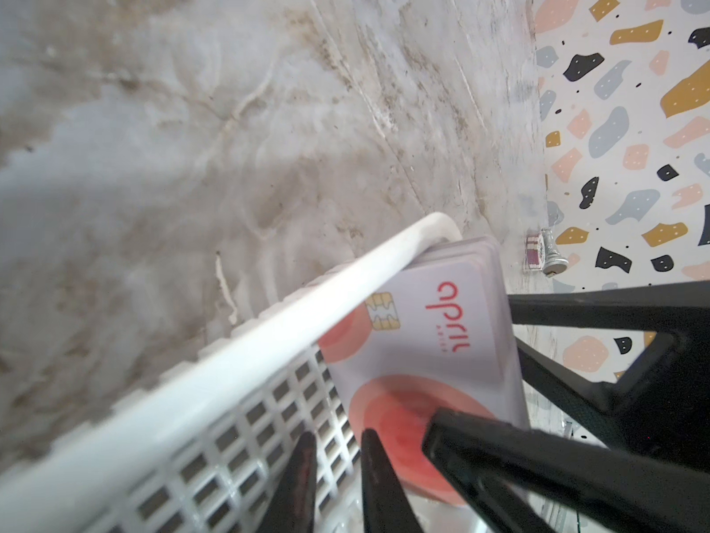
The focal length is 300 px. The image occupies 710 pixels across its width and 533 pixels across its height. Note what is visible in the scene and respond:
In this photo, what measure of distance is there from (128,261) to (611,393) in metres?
0.165

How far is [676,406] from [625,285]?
467 millimetres

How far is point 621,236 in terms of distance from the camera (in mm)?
465

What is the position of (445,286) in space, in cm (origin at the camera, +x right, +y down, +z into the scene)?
(2.3, 0.5, 7.9)

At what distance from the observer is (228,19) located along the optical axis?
0.090 metres

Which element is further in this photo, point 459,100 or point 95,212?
point 459,100

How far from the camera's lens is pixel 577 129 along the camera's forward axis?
48.0cm

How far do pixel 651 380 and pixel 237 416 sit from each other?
5.33 inches

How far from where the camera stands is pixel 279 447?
0.089 meters

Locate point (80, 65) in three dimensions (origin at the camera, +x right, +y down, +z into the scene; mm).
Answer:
(-59, -40, 63)

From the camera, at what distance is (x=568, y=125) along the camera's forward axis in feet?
1.592

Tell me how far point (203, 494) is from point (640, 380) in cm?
14.3

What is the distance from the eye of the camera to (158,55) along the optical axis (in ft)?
0.245

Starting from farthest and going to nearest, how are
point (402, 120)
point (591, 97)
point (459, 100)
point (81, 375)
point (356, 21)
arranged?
point (591, 97), point (459, 100), point (402, 120), point (356, 21), point (81, 375)

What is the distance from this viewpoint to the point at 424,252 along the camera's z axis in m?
0.088

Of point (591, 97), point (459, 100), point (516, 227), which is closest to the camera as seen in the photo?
point (459, 100)

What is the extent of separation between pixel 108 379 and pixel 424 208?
154 millimetres

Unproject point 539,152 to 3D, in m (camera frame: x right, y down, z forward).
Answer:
(0.246, -0.142, 0.422)

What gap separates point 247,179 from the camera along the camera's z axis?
0.297 feet

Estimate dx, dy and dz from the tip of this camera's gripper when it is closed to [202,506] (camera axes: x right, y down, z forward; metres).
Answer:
(-0.033, 0.001, -0.021)

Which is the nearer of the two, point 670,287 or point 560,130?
point 670,287

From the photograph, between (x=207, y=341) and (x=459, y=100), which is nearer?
(x=207, y=341)

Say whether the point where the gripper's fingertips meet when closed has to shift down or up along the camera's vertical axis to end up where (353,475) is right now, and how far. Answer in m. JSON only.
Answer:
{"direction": "down", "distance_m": 0.019}

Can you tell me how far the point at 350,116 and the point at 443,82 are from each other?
4.20 inches

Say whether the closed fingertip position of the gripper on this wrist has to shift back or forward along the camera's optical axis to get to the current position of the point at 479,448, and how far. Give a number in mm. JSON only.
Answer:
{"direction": "back", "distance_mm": 21}

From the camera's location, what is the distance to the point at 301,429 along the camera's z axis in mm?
95

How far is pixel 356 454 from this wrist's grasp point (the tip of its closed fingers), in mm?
26
